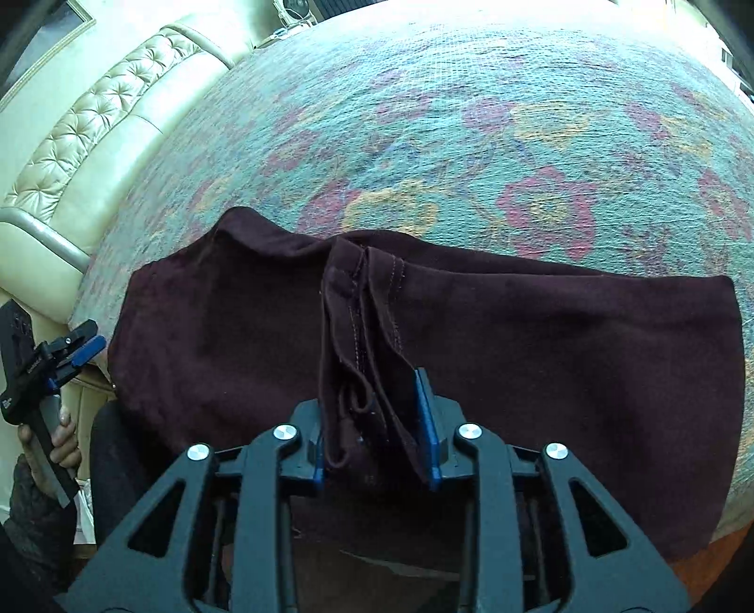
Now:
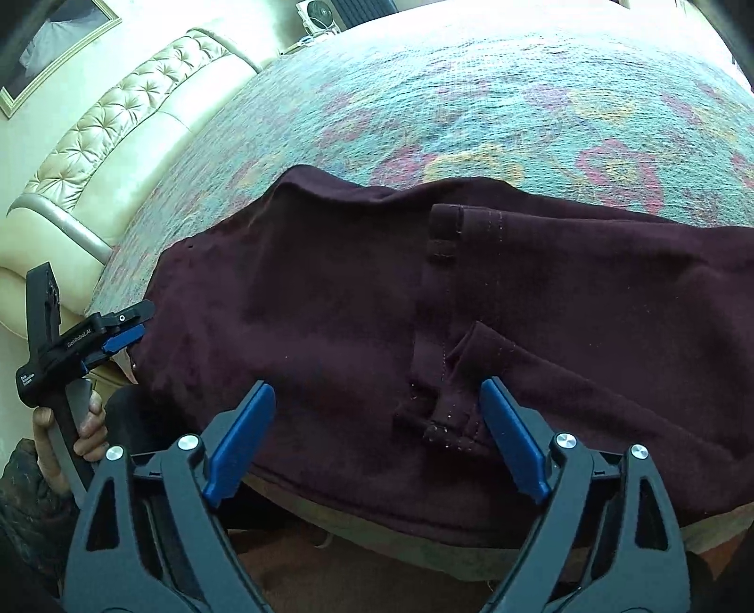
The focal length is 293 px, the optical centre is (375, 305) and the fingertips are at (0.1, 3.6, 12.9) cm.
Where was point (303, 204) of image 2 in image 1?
[238, 252]
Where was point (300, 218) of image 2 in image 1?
[234, 266]
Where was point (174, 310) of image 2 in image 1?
[141, 338]
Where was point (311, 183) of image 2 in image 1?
[245, 229]
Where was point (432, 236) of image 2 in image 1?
[328, 293]
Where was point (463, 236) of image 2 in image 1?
[350, 300]
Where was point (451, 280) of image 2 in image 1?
[339, 338]
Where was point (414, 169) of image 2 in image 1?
[337, 209]
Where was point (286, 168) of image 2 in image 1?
[234, 197]
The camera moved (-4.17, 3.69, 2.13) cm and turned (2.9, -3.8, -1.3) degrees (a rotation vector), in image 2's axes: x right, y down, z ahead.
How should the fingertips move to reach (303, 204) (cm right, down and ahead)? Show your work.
In image 1: (238, 252)
Lens distortion: small
Without the rotation = (238, 252) rotated by (-2.9, 3.8, 1.3) degrees = (263, 266)
Disparity in y = 266 - 204 = 62 px
Pixels from centre = 266 - 305 = -39 px
Depth = (focal length · move down - pixels from centre · move ahead) / disparity = (293 · 3.69 - (-39) · 2.13) / 62 = (1081.17 - (-83.07)) / 62 = 1164.24 / 62 = 18.8 cm
Right of the camera ≈ -4.9 cm
Down from the camera ≈ -6.9 cm
From the fingertips = (right, down, depth) - fingertips = (-4.9, -6.9, 18.8) - (0.1, 3.6, 12.9) = (-5.0, -10.5, 5.9) cm
Between the fingers? no
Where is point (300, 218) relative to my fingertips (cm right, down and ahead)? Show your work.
In image 1: (234, 266)
Lens distortion: small
Without the rotation = (234, 266) rotated by (-2.9, 3.8, 1.3) degrees = (259, 279)
Disparity in y = 279 - 218 = 61 px
Pixels from centre = 279 - 305 = -26 px
Depth = (focal length · move down - pixels from centre · move ahead) / disparity = (293 · 3.69 - (-26) · 2.13) / 61 = (1081.17 - (-55.38)) / 61 = 1136.55 / 61 = 18.6 cm
Right of the camera ≈ -5.1 cm
Down from the camera ≈ -5.9 cm
From the fingertips = (right, down, depth) - fingertips = (-5.1, -5.9, 18.6) - (0.1, 3.6, 12.9) = (-5.2, -9.5, 5.7) cm
Between the fingers? no
